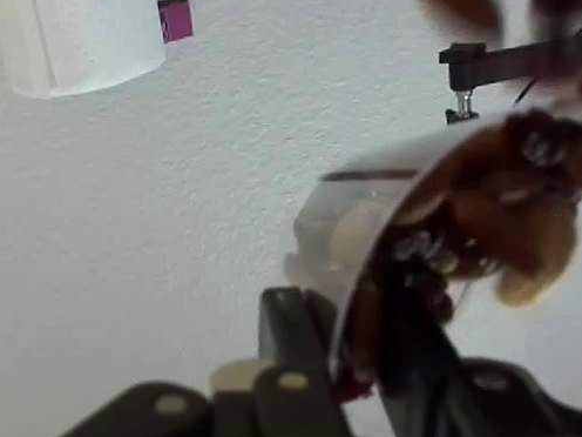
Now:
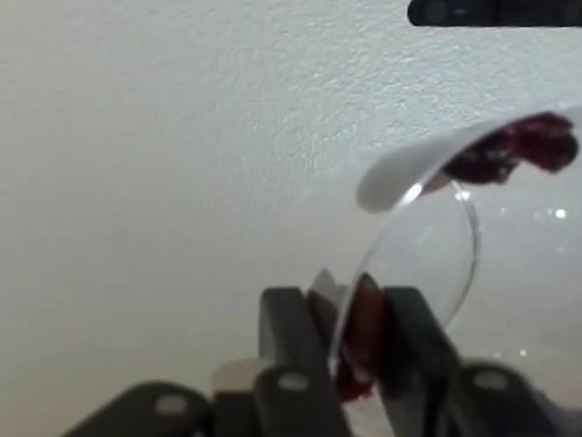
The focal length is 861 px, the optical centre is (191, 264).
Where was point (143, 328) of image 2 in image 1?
out of view
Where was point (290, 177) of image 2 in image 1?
hidden
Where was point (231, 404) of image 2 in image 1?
on the gripper
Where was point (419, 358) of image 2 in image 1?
on the gripper
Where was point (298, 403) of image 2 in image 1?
on the gripper
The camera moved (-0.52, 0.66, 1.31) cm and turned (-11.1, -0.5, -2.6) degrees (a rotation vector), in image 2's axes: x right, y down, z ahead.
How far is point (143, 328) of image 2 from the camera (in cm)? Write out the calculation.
Same point in image 1: out of view, so can't triangulate
Depth by eye ~ 112.9 cm
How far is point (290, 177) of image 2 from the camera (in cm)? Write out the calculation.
Same point in image 1: hidden, so can't triangulate
Depth by eye ~ 105.7 cm
